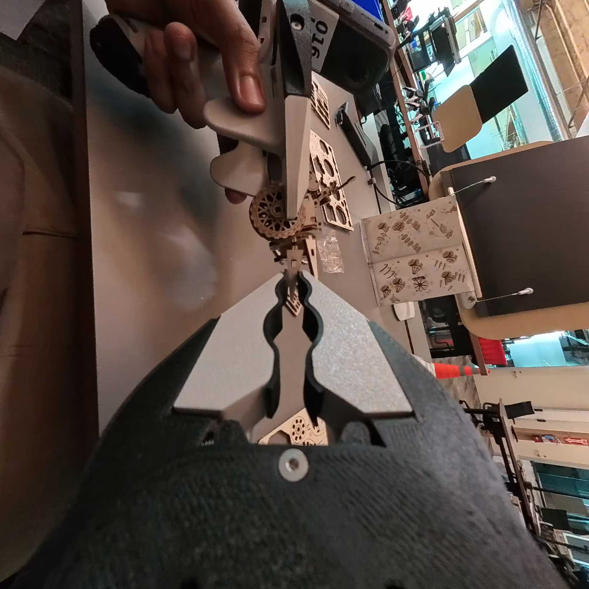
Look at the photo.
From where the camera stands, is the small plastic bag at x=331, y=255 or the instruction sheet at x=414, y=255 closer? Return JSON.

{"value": "small plastic bag"}

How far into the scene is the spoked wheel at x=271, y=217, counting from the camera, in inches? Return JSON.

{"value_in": 5.9}

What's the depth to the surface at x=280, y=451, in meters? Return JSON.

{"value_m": 0.052}

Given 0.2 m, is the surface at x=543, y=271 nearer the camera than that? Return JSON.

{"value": false}

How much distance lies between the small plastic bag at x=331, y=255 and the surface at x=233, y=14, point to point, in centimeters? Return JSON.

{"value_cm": 25.9}

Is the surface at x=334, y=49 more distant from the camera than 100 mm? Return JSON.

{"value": true}

